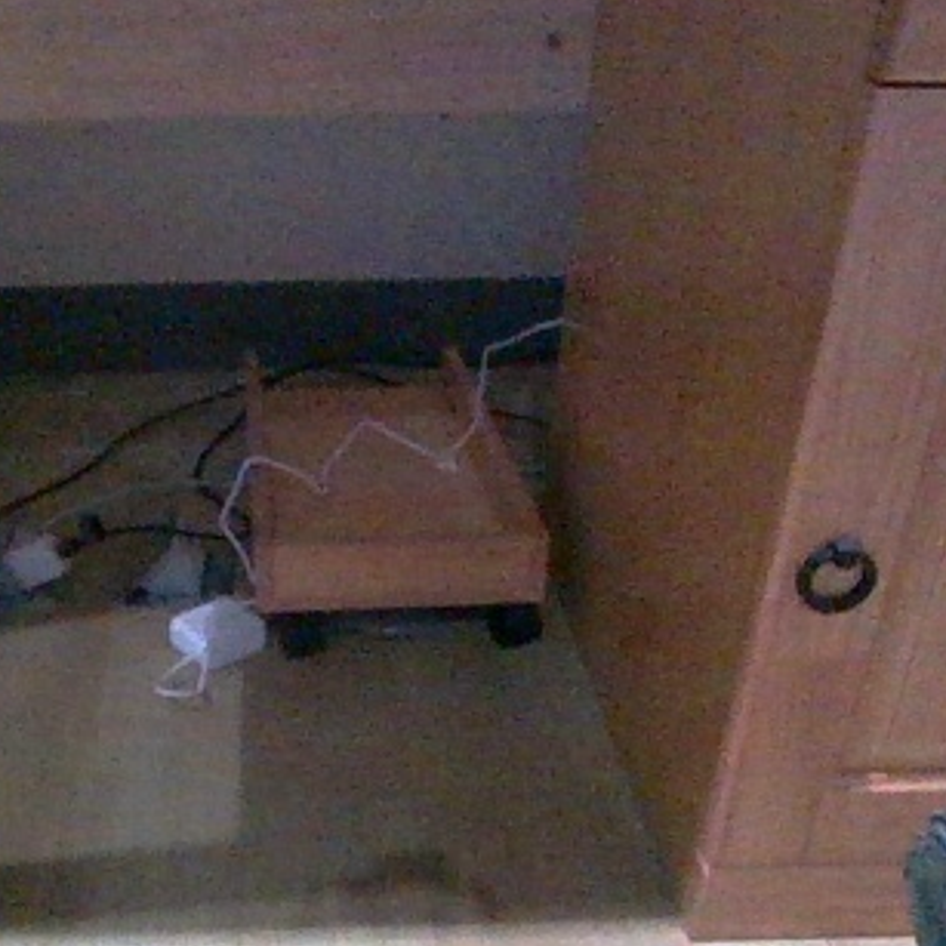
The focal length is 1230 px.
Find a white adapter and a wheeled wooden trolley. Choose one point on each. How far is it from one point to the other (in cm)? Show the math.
White adapter: pixel (214, 633), depth ≈ 107.5 cm
Wheeled wooden trolley: pixel (479, 553), depth ≈ 105.9 cm
Difference in the image plane ≈ 23.9 cm
Depth difference = 107.5 − 105.9 = 1.6 cm
Distance = √(difference in the image plane² + depth difference²) = √(23.9² + 1.6²) = 24.0 cm
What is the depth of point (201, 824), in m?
0.91
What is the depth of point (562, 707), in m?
1.01
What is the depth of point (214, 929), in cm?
82.4
